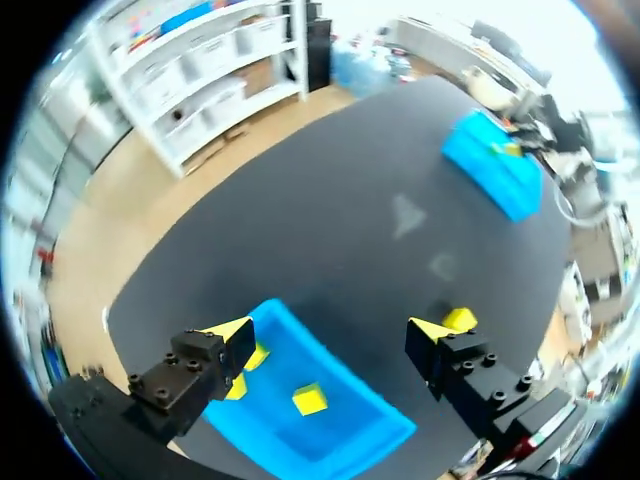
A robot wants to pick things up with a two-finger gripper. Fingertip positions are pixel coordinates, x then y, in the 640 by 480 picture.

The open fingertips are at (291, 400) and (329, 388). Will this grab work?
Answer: Yes

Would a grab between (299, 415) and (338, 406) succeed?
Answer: No

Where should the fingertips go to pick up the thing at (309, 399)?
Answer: [[291, 402], [329, 387]]

